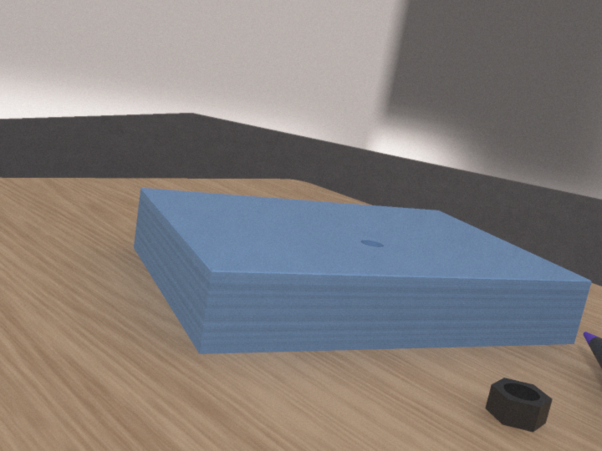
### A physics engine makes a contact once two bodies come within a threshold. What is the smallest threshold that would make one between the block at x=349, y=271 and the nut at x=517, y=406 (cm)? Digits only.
4.0

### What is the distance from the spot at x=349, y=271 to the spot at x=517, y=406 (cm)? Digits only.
6.8

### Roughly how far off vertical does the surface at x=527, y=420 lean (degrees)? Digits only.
0

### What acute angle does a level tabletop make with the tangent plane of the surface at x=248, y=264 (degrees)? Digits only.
0

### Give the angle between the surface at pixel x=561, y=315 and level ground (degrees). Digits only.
90

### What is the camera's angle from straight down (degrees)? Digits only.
77

